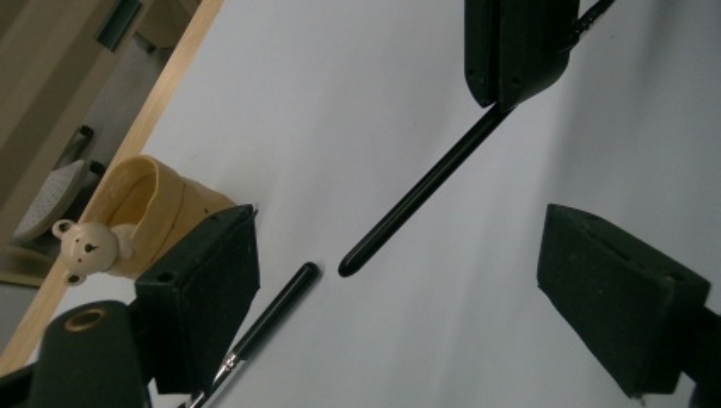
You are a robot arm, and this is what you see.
From the spot at <242, 371>, how far is the spot at <579, 196>? [centimetres] -> I get 22.3 cm.
Need to know the nearer one: the spot at <459, 213> or the spot at <437, 39>. -> The spot at <459, 213> is nearer the lens.
What's the depth of the spot at <516, 289> in this frame? [centimetres] -> Depth: 18.3 cm.
please estimate depth for the spot at <579, 196>
[centimetres] -> It's 18.7 cm away.
How far do you reckon the spot at <29, 77> is from the spot at <459, 213>? [centimetres] -> It's about 142.6 cm.
